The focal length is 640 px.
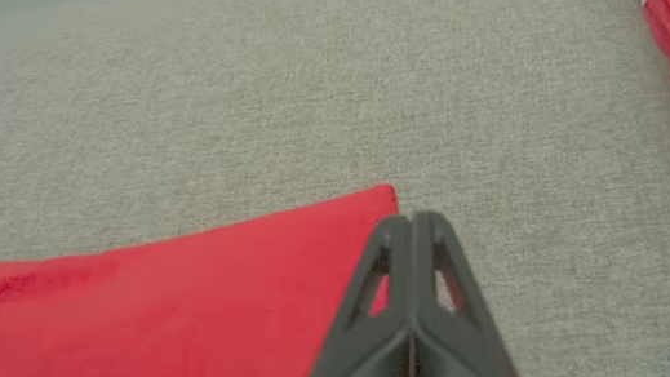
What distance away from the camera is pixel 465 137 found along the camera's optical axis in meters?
0.231

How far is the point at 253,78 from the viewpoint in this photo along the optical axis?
291 mm

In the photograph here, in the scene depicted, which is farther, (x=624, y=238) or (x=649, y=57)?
(x=649, y=57)

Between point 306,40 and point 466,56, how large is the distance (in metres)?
0.080

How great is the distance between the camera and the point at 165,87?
30.7cm

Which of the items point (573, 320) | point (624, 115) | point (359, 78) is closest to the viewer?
point (573, 320)

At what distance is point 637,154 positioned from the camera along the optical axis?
206 mm

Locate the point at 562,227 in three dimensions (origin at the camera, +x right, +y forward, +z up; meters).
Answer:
(0.072, 0.196, -0.013)

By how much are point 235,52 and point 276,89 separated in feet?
0.149

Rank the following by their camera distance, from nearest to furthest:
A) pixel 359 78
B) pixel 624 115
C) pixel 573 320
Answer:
pixel 573 320 < pixel 624 115 < pixel 359 78

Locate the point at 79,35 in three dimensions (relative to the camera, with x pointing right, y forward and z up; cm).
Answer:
(-14.6, 37.8, 8.8)

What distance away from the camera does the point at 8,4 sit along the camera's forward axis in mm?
765

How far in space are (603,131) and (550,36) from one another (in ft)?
0.197

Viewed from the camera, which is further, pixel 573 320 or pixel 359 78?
pixel 359 78

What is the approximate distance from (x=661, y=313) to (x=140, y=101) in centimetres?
23.9

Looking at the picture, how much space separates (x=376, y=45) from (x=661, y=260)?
155mm

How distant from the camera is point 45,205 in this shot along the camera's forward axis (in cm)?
27.5

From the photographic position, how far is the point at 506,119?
23.2 centimetres

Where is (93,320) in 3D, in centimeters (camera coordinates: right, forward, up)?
(-6.1, 16.9, -3.4)

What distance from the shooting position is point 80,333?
6.58 inches

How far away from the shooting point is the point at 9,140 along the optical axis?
316 mm

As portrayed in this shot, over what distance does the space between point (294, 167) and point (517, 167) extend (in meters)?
0.084

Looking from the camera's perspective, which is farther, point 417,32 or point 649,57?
point 417,32
